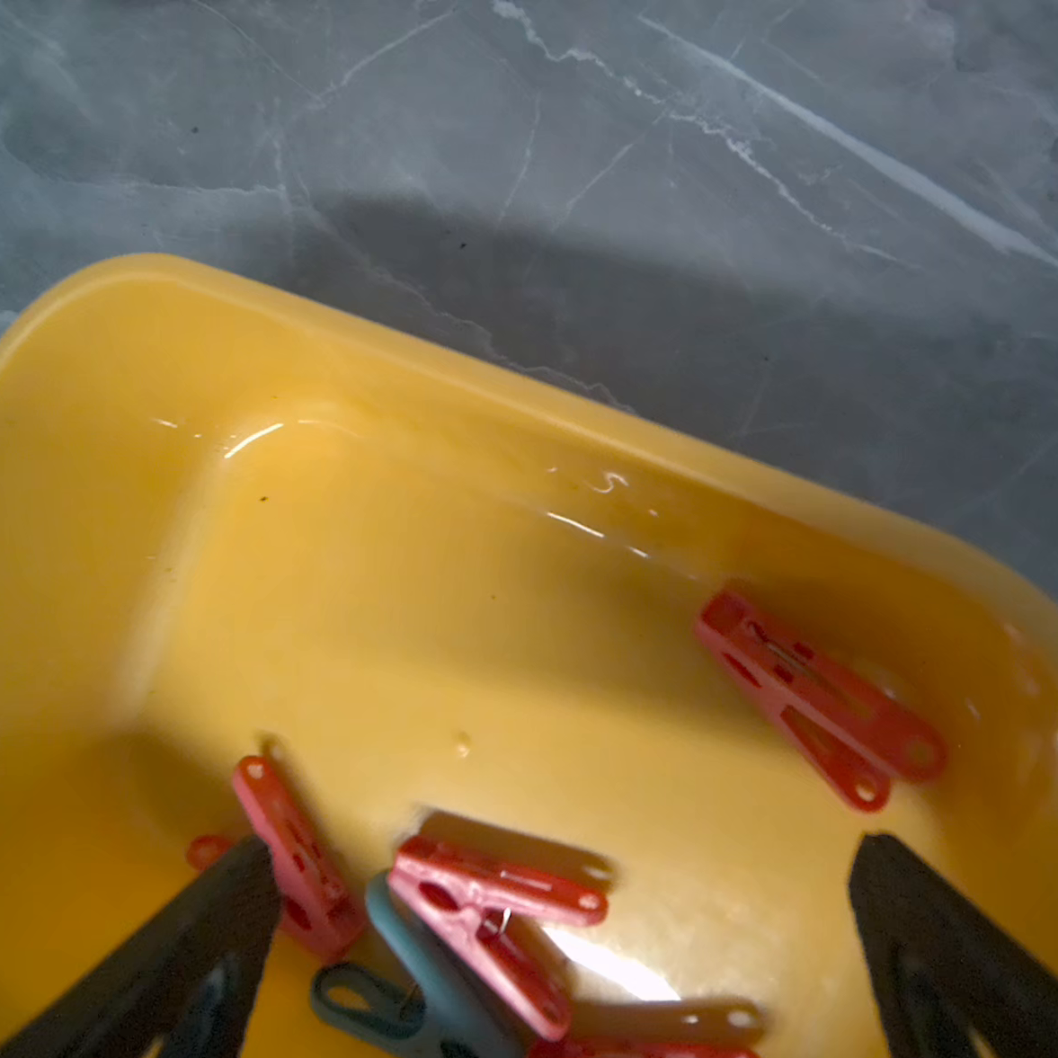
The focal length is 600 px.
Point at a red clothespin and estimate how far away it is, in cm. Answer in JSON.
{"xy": [860, 735], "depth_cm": 12.8}
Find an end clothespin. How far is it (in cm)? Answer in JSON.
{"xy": [441, 1027], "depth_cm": 14.7}
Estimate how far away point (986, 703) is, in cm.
11.3
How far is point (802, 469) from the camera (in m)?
0.155
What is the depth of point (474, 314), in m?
0.183
